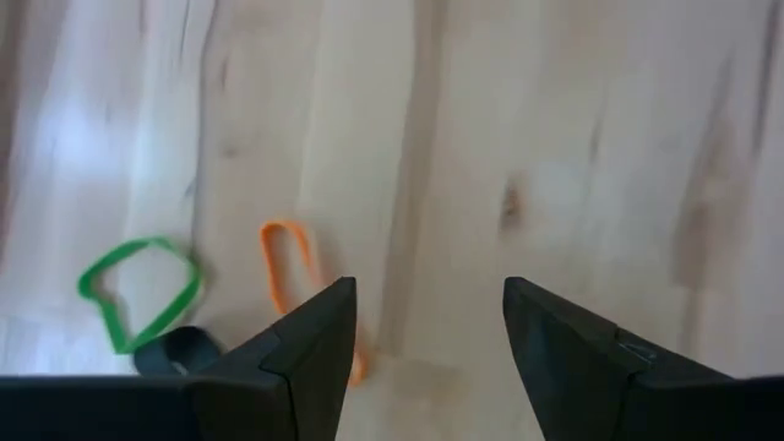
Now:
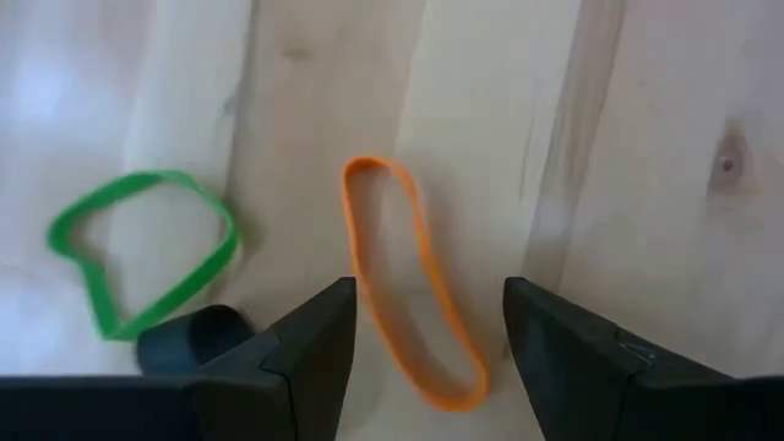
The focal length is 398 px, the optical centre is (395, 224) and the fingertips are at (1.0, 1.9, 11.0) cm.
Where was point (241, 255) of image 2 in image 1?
[203, 291]
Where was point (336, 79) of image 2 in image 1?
[254, 169]
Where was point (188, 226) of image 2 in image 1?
[167, 274]
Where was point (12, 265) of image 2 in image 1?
[55, 306]
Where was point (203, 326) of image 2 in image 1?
[176, 341]
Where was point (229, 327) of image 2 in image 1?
[198, 340]
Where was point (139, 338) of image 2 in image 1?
[135, 351]
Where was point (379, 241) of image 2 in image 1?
[288, 279]
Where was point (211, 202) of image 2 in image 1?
[180, 258]
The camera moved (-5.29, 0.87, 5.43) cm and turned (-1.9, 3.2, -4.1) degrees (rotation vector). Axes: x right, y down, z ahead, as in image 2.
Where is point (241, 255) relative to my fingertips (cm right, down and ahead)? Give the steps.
Match in image 1: (203, 291)
Lens distortion: small
Without the rotation = (203, 291) rotated by (1.9, -3.2, 4.1) degrees = (172, 264)
Shift in x = 172 - 241 = -69 px
Pixels from centre = 172 - 395 = -223 px
Depth = (focal length * move right - pixels from centre * move ahead) / shift = (398 * (-5.29) - (-223) * 5.43) / (-69) = (-2105.42 - (-1210.89)) / (-69) = -894.53 / (-69) = 13.0 cm
Right of the camera = (x - centre x) * depth / focal length = (241 - 395) * 13.0 / 398 = -5.0 cm
Down from the camera = (y - centre y) * depth / focal length = (255 - 224) * 13.0 / 398 = 1.0 cm
Offset = (right, down, depth) - fingertips = (-5.0, 1.0, 13.0) - (1.0, 1.9, 11.0) = (-6.0, -0.9, 2.0) cm
Would the fingertips close on that exact spot? no
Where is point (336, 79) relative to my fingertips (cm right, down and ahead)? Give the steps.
Match in image 1: (254, 169)
Lens distortion: small
Without the rotation = (254, 169) rotated by (1.9, -3.2, 4.1) degrees = (233, 143)
Shift in x = 233 - 336 = -103 px
Pixels from centre = 233 - 395 = -162 px
Depth = (focal length * move right - pixels from centre * move ahead) / shift = (398 * (-5.29) - (-162) * 5.43) / (-103) = (-2105.42 - (-879.66)) / (-103) = -1225.76 / (-103) = 11.9 cm
Right of the camera = (x - centre x) * depth / focal length = (336 - 395) * 11.9 / 398 = -1.8 cm
Down from the camera = (y - centre y) * depth / focal length = (79 - 224) * 11.9 / 398 = -4.3 cm
Offset = (right, down, depth) - fingertips = (-1.8, -4.3, 11.9) - (1.0, 1.9, 11.0) = (-2.8, -6.2, 0.9) cm
Would the fingertips close on that exact spot? no
